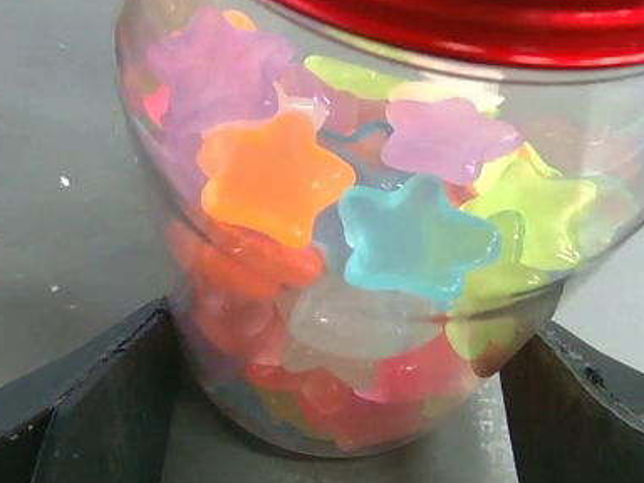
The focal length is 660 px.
Operator: Please tell me the depth of pixel [299, 205] as seen from the camera. Report lengths in cm. Roughly is fine.
Robot: 8
Operator: Quick one: depth of pixel [31, 356], in cm? Roughly is fine.
Robot: 15
Operator: Check whether pixel [302, 413] lies at a greater depth than pixel [143, 260].
Robot: No.
Operator: What is the Euclidean distance between pixel [111, 428] and pixel [289, 272], in cm? Roughly is fine.
Robot: 4
